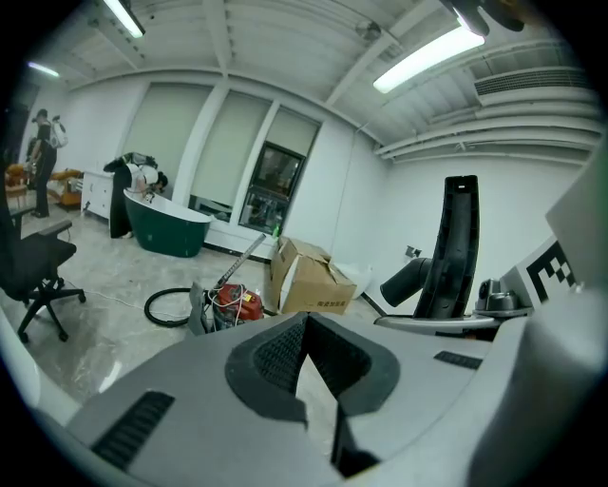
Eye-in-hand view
How far apart are the cardboard box at (309, 280) and the spot at (345, 247) in real space, point to point? In feet, please.
Answer:
5.0 feet or so.
Can you tell how far the thin grey wand at (241, 257) is from the camera? In feet, please.
Answer:
The thin grey wand at (241, 257) sits about 2.4 feet away.
the spot at (369, 165) further from lens than the cardboard box at (309, 280)
Answer yes or no.
Answer:
Yes.
distance camera the spot at (412, 225)
In feet, please.
Answer:
About 5.9 feet from the camera.
I'd like to know the distance between the vacuum at (237, 303) and the spot at (412, 225). In feet, please.
Answer:
Best guess: 7.5 feet.
I want to know how far the vacuum at (237, 303) is from the camera. In feet, please.
Answer:
Maybe 2.4 feet.
How far away does the spot at (345, 247) sit from the point where this was shot? In feet, please.
Answer:
Depth: 8.5 feet.
What's the z-distance of the spot at (301, 224) from the camera? In feet, please.
Answer:
7.5 feet or so.
